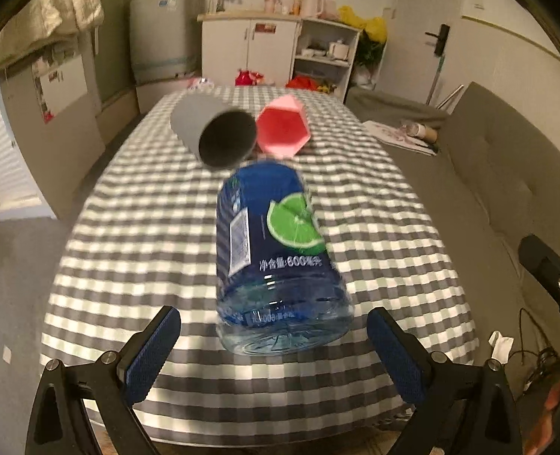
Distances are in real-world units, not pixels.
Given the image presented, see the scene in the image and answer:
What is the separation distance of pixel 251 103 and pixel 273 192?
13.16 inches

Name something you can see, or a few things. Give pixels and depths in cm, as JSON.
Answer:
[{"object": "blue drink bottle", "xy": [275, 249], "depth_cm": 10.4}, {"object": "pink hexagonal cup", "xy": [283, 127], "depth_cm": 25.6}, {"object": "grey cup", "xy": [215, 133], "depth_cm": 26.1}]

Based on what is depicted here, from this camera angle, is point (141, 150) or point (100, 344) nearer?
point (100, 344)

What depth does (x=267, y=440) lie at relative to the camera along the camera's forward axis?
9.3cm

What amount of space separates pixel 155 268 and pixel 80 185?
4.306 ft

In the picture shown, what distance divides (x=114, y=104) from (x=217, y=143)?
5.431 ft

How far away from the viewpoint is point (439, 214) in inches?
22.91

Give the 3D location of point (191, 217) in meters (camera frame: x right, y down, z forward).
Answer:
(-0.078, -0.009, 0.196)

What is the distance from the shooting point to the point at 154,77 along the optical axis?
1349mm

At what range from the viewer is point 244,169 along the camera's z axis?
0.148 m

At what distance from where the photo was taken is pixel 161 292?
0.482 feet

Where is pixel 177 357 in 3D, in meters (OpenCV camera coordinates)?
(-0.066, 0.082, 0.120)

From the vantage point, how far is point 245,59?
143.0 centimetres

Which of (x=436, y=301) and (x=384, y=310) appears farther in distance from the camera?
(x=436, y=301)

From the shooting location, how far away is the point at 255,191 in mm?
132

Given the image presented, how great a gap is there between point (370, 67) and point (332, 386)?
2370 mm

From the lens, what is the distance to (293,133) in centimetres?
26.2
